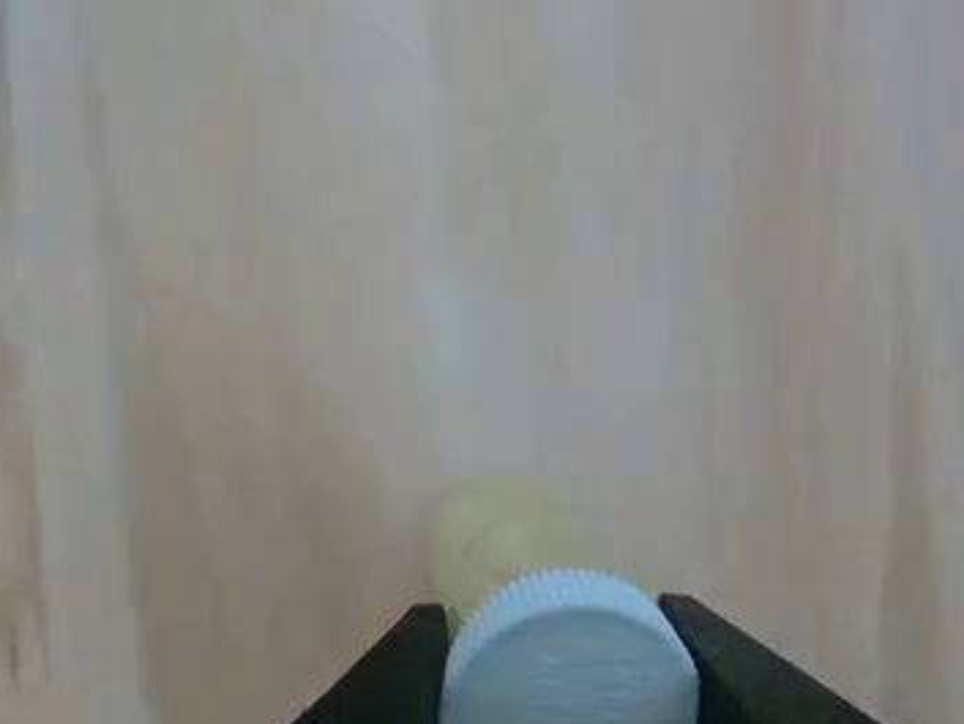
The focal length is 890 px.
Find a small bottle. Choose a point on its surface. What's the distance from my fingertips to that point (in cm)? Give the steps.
Where the fingertips would meet: at (533, 644), depth ≈ 10.9 cm
Small bottle: at (563, 698), depth ≈ 8.4 cm
Forward = object depth - fingertip depth = 8.4 - 10.9 = -2.5 cm
Right of the fingertips ≈ 0.0 cm
Down from the fingertips ≈ 0.1 cm
Distance = √(forward² + right² + down²) = √((-2.5)² + 0.0² + 0.1²) = 2.5 cm
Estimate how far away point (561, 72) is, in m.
0.166
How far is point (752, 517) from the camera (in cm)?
16.8
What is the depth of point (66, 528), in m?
0.295
